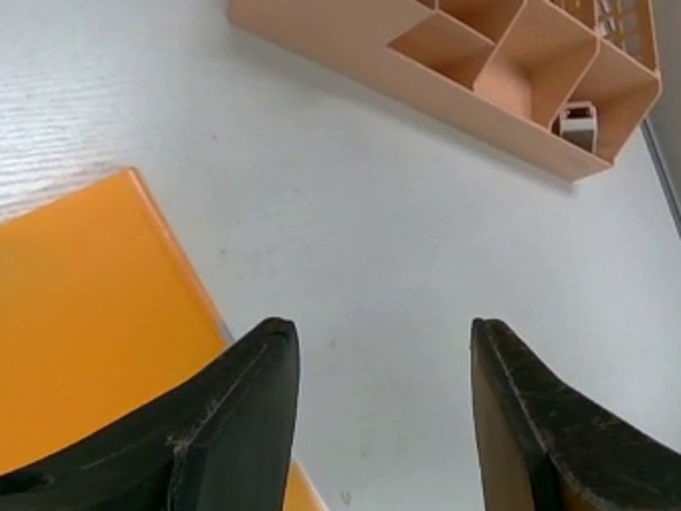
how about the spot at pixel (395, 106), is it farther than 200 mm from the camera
Yep

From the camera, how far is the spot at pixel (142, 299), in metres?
0.377 m

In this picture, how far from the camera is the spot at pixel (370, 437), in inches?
17.7 in

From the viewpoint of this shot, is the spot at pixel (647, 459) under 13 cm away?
Yep

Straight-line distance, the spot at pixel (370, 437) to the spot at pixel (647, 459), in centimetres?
38.3 cm

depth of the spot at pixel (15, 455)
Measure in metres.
0.330 m

